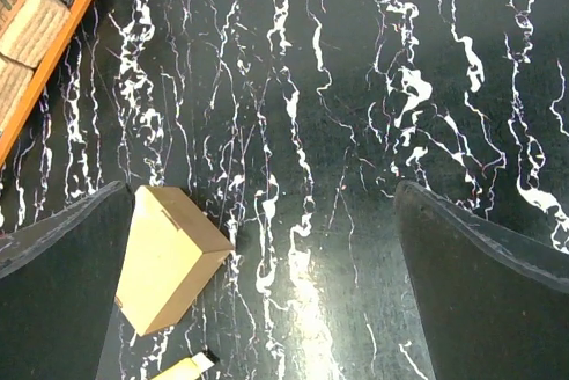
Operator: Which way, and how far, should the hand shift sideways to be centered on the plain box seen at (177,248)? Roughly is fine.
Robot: For the plain box seen at (177,248): 0.09m left.
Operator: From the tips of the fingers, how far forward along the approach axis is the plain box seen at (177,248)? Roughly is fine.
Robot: About 0.12m along the axis.
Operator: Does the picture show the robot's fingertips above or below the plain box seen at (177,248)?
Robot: The robot's fingertips appear above the plain box seen at (177,248) in the picture.
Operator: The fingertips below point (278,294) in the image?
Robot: No.
